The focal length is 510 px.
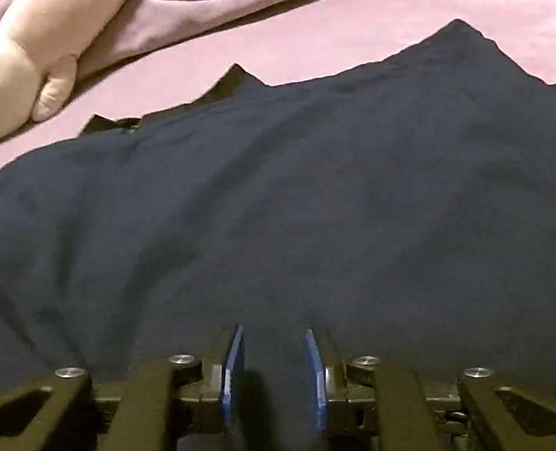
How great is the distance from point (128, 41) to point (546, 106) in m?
0.67

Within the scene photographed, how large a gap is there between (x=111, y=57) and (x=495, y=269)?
726 millimetres

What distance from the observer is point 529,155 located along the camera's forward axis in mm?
183

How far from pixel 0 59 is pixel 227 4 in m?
0.35

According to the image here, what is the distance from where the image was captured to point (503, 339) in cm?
13.1

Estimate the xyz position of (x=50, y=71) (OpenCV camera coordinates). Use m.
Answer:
(-0.352, -0.239, 0.705)

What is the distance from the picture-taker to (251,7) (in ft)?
2.19

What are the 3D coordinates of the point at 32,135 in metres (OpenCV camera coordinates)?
(-0.359, -0.132, 0.675)

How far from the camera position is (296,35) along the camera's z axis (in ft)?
1.88

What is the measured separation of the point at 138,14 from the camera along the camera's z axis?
2.350 ft

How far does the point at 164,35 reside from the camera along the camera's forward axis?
71.1cm

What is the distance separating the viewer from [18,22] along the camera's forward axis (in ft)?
2.14

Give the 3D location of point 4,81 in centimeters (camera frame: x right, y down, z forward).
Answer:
(-40.5, -21.3, 65.4)

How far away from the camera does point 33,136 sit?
0.67 m

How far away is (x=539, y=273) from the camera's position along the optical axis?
0.468ft
